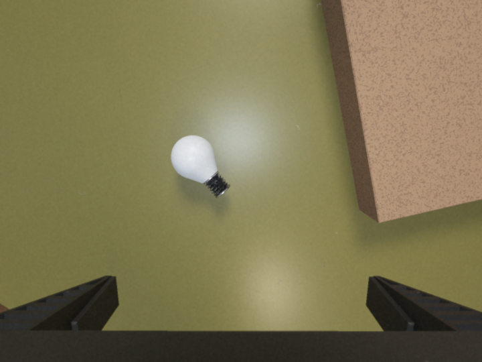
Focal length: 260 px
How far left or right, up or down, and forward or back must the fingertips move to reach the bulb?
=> Left: 1.3 inches, up: 1.7 inches and forward: 3.9 inches
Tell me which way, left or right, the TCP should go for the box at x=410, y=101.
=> Right
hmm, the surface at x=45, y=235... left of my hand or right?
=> Left
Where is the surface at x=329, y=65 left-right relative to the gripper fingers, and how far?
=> Right: 2.9 inches
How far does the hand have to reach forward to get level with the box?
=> About 3.7 inches
